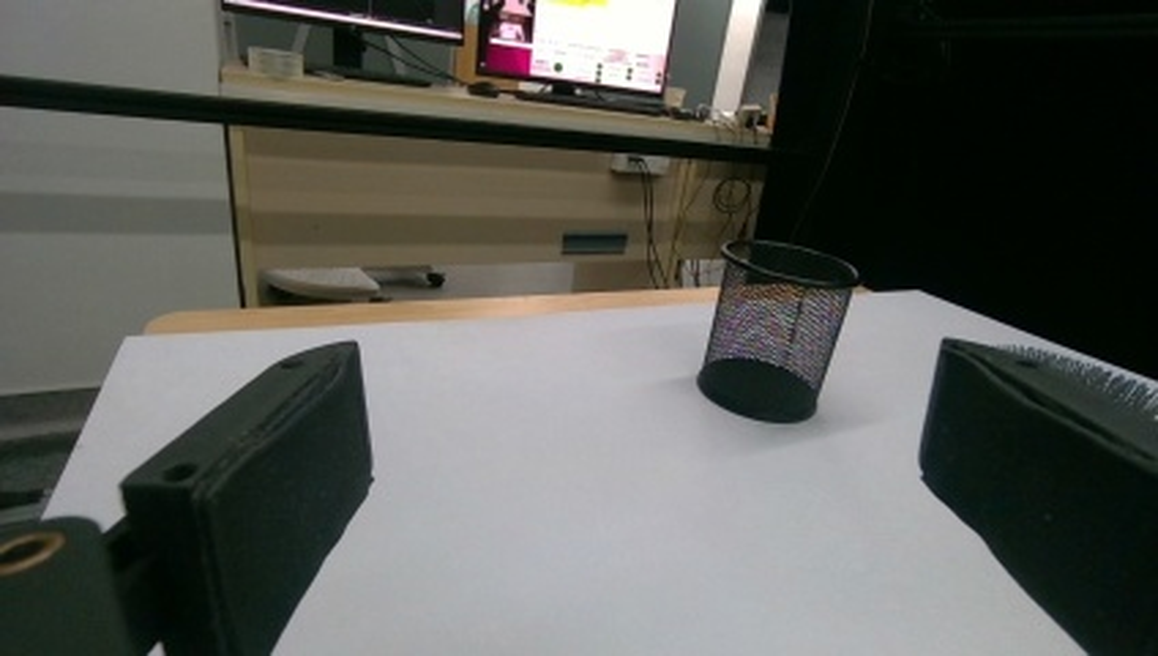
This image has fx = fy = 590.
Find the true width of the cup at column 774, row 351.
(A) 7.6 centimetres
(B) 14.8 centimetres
(A)
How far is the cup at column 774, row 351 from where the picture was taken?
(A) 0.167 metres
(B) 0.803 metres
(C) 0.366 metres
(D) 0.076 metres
(C)
